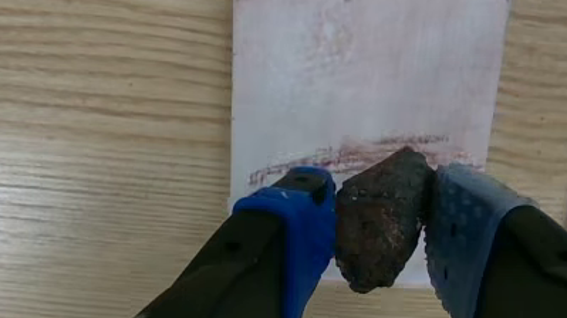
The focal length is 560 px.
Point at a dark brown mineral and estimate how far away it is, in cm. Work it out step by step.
Position in the image: (382, 222)
Edges: (335, 208), (421, 229)
Apparent size = sqrt((421 - 335)**2 + (229 - 208)**2) = 89 px
Actual size ~ 2.2 cm
Distance = focal length * actual size / apparent size = 560 * 2.2 / 89 = 13.8 cm
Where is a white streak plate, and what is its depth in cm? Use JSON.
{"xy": [377, 47], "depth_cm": 12.7}
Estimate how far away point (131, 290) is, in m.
0.16
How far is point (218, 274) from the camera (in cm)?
9.6
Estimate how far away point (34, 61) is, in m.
0.14
